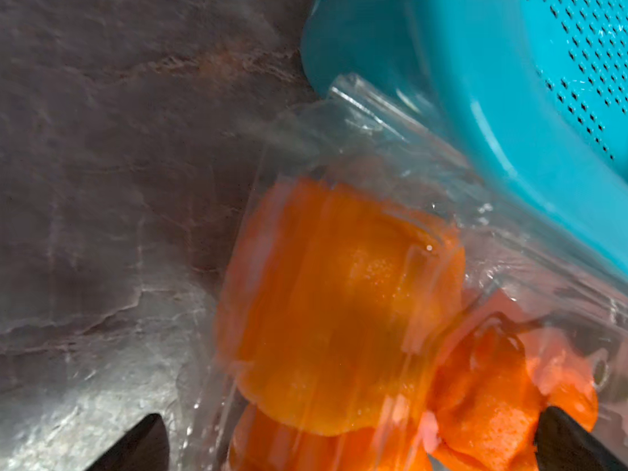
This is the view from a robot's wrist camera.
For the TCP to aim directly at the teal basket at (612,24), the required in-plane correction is 0.184 metres to the right and 0.077 metres up.
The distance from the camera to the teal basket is 0.269 metres.
